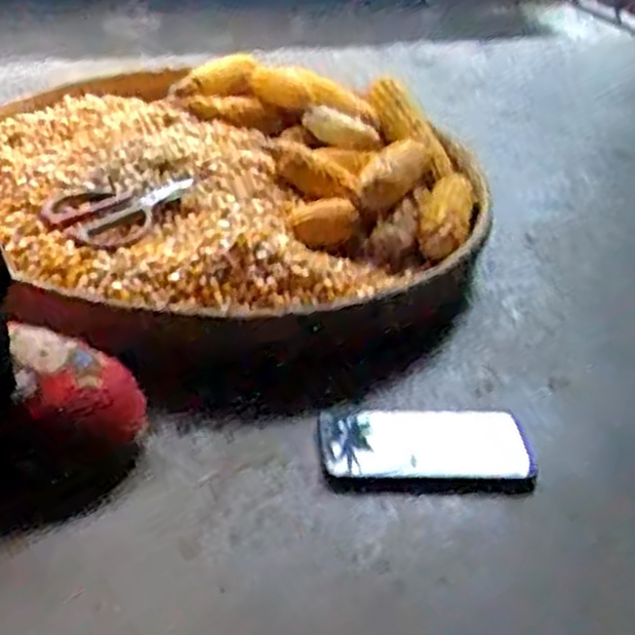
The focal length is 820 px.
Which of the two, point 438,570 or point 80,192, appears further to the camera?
point 80,192

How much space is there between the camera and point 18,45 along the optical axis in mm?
2409

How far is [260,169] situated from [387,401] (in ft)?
1.077

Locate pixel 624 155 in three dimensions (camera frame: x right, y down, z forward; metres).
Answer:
(0.396, -0.209, 1.073)

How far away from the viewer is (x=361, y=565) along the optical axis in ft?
1.820

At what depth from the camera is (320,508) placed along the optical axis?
59.3 cm

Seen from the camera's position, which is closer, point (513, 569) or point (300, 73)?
point (513, 569)

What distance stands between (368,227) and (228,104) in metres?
0.255

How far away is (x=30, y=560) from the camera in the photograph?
0.515 meters

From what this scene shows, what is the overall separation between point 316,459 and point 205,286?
0.189m

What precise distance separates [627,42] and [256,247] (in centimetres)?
130.2

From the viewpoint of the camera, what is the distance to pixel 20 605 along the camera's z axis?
1.619 ft

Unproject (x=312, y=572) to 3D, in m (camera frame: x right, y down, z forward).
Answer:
(-0.003, 0.172, 0.548)

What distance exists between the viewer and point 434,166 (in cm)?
92.1

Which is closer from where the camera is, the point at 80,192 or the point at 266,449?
the point at 266,449

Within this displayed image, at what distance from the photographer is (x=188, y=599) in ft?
1.716

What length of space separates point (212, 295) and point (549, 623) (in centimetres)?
37.4

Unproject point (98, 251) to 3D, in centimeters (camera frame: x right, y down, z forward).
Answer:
(-19.6, -5.9, 73.2)

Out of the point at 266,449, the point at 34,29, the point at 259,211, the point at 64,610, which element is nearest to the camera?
the point at 64,610

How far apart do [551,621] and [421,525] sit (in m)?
0.108

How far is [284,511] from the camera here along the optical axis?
58.6 cm

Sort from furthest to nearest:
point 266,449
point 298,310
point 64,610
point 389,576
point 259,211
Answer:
point 259,211, point 298,310, point 266,449, point 389,576, point 64,610

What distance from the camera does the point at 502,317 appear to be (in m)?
0.837
